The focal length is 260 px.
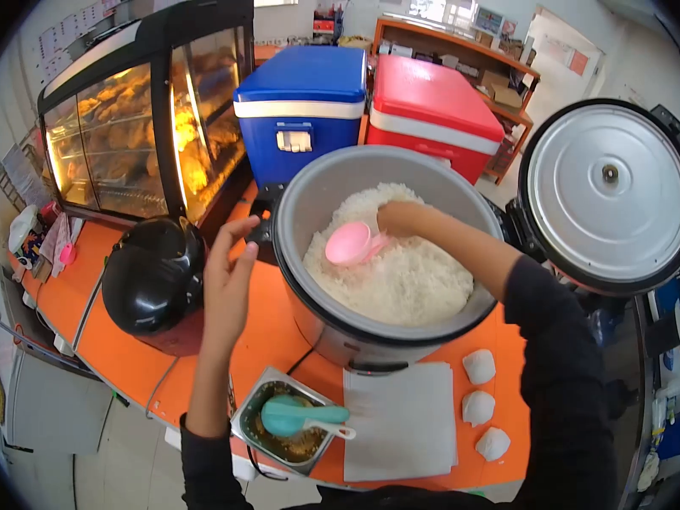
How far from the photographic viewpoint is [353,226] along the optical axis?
1.720 feet

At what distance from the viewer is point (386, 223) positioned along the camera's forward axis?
1.338ft

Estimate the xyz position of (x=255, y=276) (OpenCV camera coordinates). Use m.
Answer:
(-0.209, 0.053, 0.621)

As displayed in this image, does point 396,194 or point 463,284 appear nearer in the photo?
point 463,284

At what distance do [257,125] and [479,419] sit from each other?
2.938 feet

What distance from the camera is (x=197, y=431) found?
213 millimetres

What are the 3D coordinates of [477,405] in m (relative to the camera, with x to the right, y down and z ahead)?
(0.326, 0.357, 0.479)

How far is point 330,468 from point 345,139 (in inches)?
29.17

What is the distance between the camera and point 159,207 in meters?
0.61

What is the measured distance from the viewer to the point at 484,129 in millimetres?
464

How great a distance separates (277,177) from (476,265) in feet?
1.76

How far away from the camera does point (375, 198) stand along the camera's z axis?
535 millimetres

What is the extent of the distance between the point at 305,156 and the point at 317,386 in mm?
556

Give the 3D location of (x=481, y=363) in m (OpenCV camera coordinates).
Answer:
(0.333, 0.255, 0.514)

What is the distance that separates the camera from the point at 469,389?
0.52 m

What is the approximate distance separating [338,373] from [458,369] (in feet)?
0.96

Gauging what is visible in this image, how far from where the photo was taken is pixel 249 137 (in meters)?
0.59

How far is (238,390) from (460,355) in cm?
55.0

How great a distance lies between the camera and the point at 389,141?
536mm
